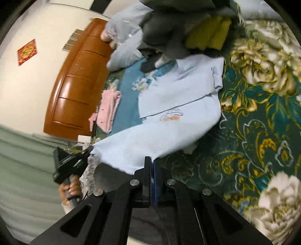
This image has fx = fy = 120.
Depth estimate for the wooden headboard at (78,79), please. Round it. Reply in plain English.
Answer:
The camera is 41 inches from the wooden headboard at (78,79).
What's the z-distance of the point at (111,43) from the camera? Round it. Reply in plain English.
Answer:
It's 44 inches away.
Let me know how far beyond the point at (184,188) the point at (141,107) sits along the viewing direction. Round it. Reply in plain English.
Answer:
17 inches, approximately.
Would you say the point at (232,211) or the point at (140,117) is farther from the camera? Reply in plain English.
Answer:
The point at (140,117), by depth.
Give me the depth of the point at (133,106). Round it. Reply in plain English.
Answer:
About 24 inches.
Work out how far the wooden headboard at (78,79) is from the point at (140,117). Round it. Reply in plain English.
Answer:
Best guess: 42 inches.
What depth would a depth sensor at the camera report for the point at (162,61)? Round it. Reply in plain English.
Answer:
About 18 inches from the camera.
